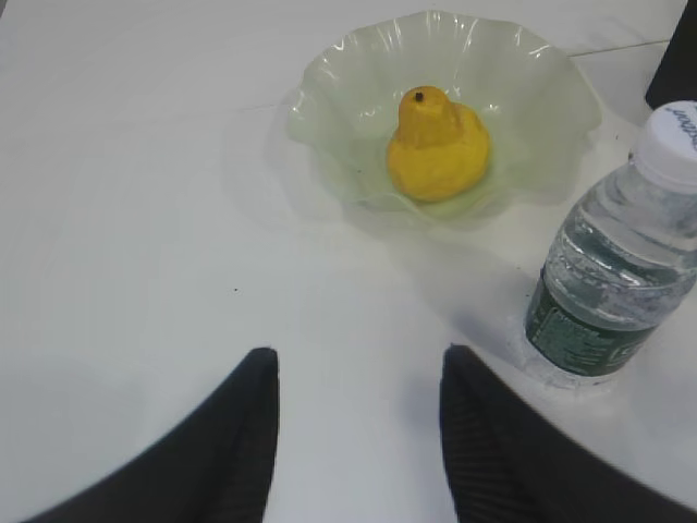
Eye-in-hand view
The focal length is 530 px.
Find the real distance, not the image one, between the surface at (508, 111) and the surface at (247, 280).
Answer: around 250 mm
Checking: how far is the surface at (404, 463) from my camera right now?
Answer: around 297 mm
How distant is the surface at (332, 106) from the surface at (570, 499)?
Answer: around 393 mm
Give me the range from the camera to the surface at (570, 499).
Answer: around 65 mm
